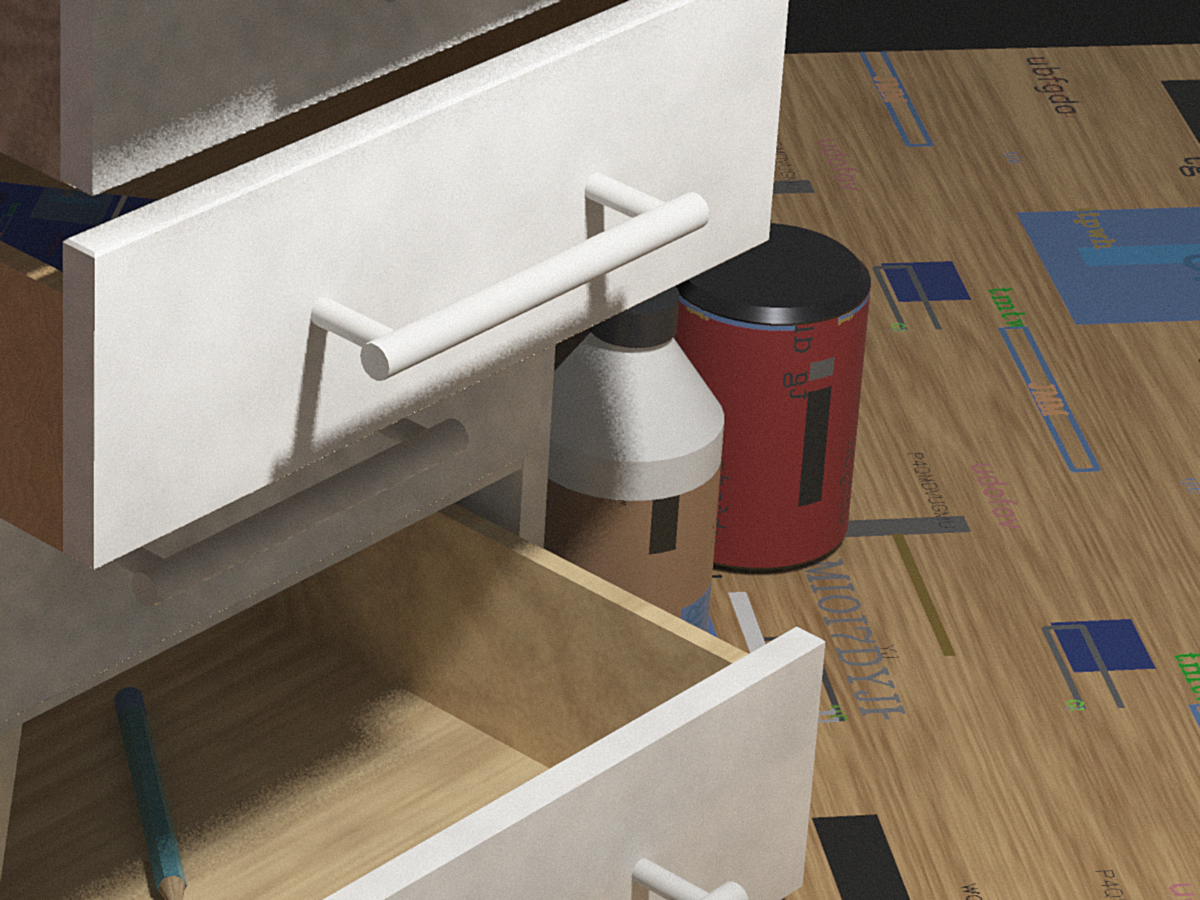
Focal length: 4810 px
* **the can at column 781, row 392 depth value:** 5.6 ft
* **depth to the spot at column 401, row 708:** 5.4 ft
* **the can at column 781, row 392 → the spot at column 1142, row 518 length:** 0.6 ft
